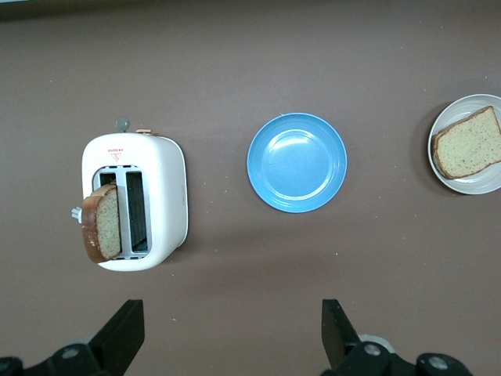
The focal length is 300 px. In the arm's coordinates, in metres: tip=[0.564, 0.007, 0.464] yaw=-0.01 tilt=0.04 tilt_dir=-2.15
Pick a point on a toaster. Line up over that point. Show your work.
Toaster: pixel (143, 160)
Spot straight below the gripper: (253, 193)
Gap right in the picture ≈ -0.165 m
Gap up in the picture ≈ 0.075 m
Picture right, in the arm's axes = (cos(yaw), sin(yaw)) = (cos(-0.01), sin(-0.01)) = (1.000, -0.010)
Picture up, in the arm's axes = (-sin(yaw), cos(yaw)) = (0.010, 1.000)
Move = gap right · picture right + gap up · picture up = -0.165 · (1.000, -0.010) + 0.075 · (0.010, 1.000) = (-0.164, 0.077) m
Goal = tip + move = (0.564, 0.007) + (-0.164, 0.077) = (0.400, 0.084) m
Length of the move = √((-0.164)² + 0.077²) = 0.181 m
Lined up to begin with (within 0.02 m)? 0.181 ≥ 0.02, so no
